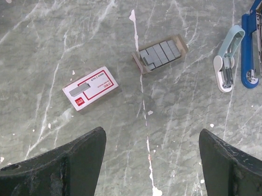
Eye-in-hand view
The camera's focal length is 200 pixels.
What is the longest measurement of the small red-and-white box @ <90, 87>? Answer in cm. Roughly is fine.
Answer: 7 centimeters
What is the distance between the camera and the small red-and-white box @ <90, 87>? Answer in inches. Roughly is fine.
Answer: 11 inches
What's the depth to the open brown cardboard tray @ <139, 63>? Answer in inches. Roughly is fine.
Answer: 13 inches
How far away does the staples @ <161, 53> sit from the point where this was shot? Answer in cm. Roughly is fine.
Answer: 34 centimeters
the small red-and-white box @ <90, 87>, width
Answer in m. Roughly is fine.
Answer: 0.04 meters
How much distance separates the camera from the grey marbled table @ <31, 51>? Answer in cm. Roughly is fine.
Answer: 28 centimeters
